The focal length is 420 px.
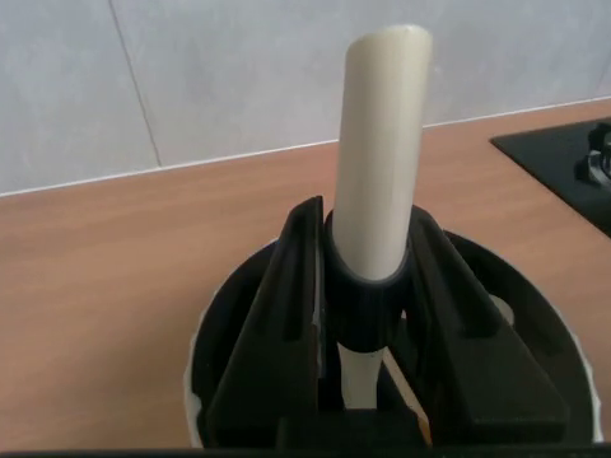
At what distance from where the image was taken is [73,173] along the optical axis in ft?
1.96

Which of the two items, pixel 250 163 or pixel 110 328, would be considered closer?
pixel 110 328

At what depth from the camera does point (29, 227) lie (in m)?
0.52

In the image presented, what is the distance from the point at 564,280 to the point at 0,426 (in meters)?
0.49

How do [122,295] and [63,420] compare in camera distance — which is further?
[122,295]

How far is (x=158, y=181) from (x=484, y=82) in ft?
1.72

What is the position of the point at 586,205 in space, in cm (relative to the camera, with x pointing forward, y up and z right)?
(45.7, 2.7, 32.0)

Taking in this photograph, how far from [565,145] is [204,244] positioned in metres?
0.52

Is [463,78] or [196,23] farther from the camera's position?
[463,78]

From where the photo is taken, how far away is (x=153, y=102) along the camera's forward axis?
564 millimetres

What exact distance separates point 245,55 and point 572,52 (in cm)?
53.5

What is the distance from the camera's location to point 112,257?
0.48 meters

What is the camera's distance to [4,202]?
560mm

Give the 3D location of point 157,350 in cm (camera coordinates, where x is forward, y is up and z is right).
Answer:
(38.7, -11.1, -13.5)

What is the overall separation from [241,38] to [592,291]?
486 millimetres

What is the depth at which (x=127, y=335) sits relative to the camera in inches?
15.70

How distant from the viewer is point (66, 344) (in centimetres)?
39.1

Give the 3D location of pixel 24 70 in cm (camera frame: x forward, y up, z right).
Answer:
(49.5, 18.1, -32.0)

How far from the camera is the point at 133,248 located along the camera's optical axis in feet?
1.62

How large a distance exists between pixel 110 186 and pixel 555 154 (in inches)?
24.29

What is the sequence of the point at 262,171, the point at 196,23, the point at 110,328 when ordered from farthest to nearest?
1. the point at 262,171
2. the point at 196,23
3. the point at 110,328

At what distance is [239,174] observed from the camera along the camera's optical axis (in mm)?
619

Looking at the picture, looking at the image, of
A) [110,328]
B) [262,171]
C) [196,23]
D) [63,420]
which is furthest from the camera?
[262,171]
